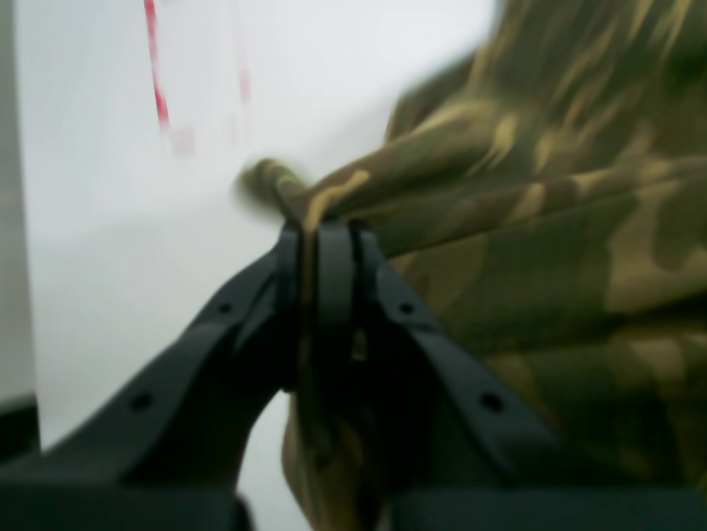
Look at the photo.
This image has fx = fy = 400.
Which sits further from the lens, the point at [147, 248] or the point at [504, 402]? the point at [147, 248]
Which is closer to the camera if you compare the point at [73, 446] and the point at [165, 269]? the point at [73, 446]
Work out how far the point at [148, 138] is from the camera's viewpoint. ~31.8 centimeters
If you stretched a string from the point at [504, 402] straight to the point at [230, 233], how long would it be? ~26.5 centimeters
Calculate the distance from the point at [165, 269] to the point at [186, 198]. ~5.9 centimeters
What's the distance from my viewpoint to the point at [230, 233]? ~29.9 centimeters
